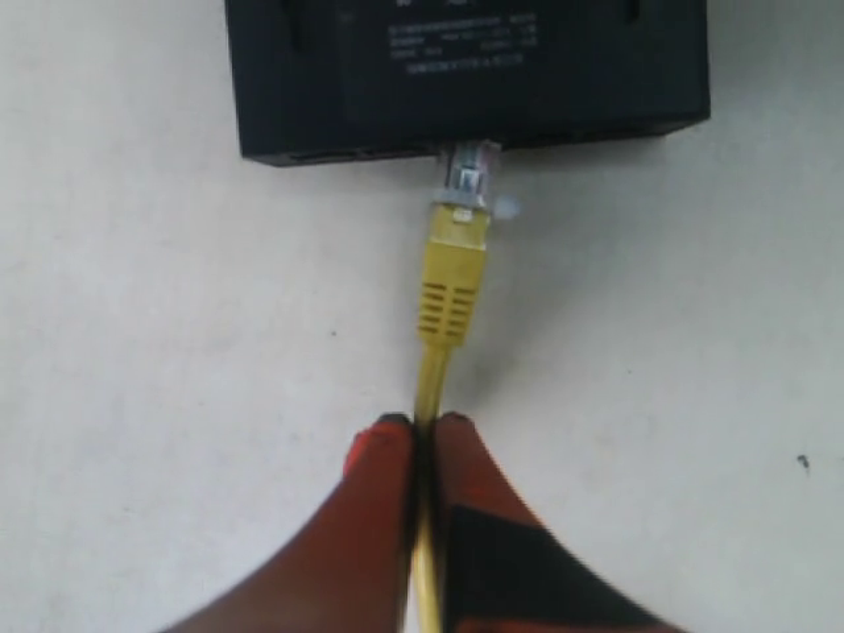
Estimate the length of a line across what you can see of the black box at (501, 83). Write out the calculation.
Real size ~ 7.9 cm
Opposite edges: (234, 83), (708, 83)
Size in pixels = 708 - 234 = 474 px
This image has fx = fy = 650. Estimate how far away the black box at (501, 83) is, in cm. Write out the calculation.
Depth = focal length * real size / size in pixels = 650 * 7.9 / 474 = 10.8 cm
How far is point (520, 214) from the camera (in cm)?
13.7
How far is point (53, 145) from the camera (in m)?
0.141
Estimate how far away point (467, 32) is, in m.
0.108
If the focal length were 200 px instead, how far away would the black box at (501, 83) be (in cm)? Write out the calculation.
Depth = focal length * real size / size in pixels = 200 * 7.9 / 474 = 3.3 cm
